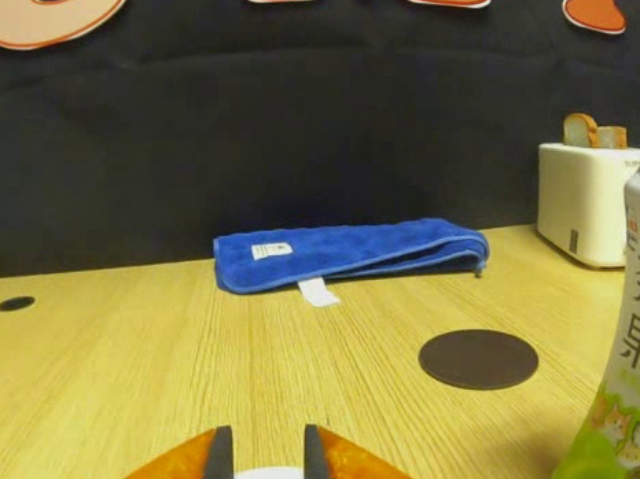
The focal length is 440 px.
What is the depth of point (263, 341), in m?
0.388
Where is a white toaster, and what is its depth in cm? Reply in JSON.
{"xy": [589, 199], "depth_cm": 40.5}
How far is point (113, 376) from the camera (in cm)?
33.8
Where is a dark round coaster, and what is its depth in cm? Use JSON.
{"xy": [478, 358], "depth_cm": 29.9}
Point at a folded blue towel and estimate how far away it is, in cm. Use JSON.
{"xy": [345, 251], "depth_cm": 53.9}
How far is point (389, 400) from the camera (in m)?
0.270
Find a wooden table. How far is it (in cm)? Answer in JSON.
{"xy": [43, 391], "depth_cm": 31.1}
